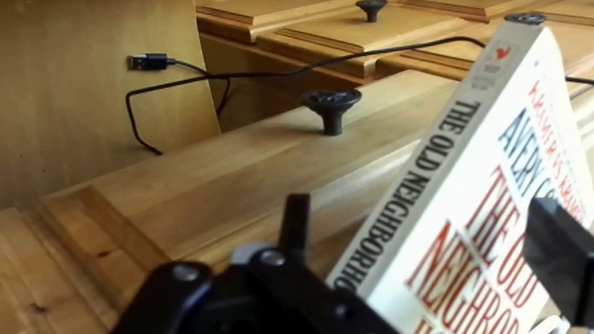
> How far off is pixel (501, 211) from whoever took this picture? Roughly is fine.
About 160 mm
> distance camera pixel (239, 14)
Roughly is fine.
About 554 mm
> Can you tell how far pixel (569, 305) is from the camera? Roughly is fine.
About 133 mm
